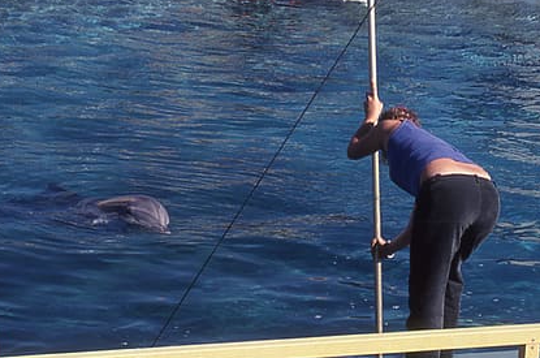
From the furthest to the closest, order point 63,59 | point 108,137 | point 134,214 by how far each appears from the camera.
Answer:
1. point 63,59
2. point 108,137
3. point 134,214

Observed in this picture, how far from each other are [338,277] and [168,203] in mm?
2200

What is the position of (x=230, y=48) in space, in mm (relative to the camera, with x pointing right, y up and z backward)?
(-515, 1702, -18946)

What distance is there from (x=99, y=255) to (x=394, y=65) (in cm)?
758

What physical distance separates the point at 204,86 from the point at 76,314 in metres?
6.71

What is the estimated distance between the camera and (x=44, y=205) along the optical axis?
516 inches

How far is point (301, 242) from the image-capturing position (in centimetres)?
1268

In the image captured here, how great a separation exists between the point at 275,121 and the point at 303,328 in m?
5.46

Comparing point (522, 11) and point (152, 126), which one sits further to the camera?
point (522, 11)

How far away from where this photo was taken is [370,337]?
468 centimetres

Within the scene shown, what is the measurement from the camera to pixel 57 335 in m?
10.5

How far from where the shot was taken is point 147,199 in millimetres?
13047

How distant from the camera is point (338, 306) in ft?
37.2

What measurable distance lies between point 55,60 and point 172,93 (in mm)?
1998

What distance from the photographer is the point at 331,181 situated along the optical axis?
1441 centimetres

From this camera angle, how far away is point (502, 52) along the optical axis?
774 inches

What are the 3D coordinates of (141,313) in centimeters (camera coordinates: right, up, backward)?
(-99, -103, -1098)

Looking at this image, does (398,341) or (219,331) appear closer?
(398,341)

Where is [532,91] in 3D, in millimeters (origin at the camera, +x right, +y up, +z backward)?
(3197, 1056, -17889)

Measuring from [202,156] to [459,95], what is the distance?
4166 millimetres

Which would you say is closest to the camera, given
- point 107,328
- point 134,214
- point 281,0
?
point 107,328

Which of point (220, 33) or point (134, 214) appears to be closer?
point (134, 214)

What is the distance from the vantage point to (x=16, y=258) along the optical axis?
11.9 metres
